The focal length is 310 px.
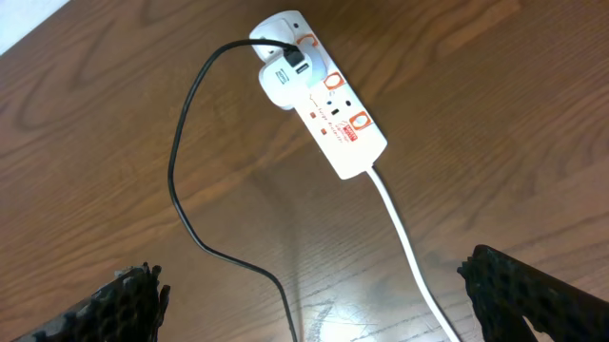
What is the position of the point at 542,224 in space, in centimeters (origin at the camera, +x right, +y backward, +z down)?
(25.7, -32.5, 5.9)

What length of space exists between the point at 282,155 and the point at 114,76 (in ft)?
0.838

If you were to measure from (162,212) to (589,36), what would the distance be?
0.524m

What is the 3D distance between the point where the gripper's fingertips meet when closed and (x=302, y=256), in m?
0.283

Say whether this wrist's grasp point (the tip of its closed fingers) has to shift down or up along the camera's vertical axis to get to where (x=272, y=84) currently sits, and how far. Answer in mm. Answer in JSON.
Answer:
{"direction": "up", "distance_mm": 123}

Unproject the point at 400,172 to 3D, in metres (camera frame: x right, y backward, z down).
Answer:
(0.112, -0.351, 0.003)

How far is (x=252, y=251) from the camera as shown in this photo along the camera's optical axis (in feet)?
1.244

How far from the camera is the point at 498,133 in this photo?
33.3cm

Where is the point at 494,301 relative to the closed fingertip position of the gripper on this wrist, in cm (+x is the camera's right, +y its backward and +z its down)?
(5.0, 1.6, -0.1)

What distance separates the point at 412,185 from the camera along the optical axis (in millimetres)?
349

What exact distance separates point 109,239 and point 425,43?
469 millimetres

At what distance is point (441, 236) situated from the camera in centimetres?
34.3

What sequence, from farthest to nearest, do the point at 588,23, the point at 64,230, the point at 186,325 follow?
the point at 64,230
the point at 186,325
the point at 588,23

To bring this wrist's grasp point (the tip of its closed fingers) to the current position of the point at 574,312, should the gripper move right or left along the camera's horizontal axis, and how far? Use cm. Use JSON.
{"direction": "right", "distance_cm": 5.1}

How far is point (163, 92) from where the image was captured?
0.400 m

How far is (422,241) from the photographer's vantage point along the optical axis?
0.346 metres

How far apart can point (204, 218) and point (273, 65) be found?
20.7cm

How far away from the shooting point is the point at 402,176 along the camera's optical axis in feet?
1.151

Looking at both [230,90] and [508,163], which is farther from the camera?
[230,90]

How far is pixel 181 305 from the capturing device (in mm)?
394

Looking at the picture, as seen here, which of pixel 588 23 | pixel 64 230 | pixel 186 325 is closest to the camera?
pixel 588 23

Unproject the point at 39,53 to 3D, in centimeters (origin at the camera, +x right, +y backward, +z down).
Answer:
(-37.0, -43.2, -16.4)

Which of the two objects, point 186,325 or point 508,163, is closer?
point 508,163

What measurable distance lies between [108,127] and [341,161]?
1.041 ft

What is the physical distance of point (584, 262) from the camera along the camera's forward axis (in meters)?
0.318

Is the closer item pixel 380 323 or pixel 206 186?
pixel 380 323

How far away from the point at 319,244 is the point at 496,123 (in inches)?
9.40
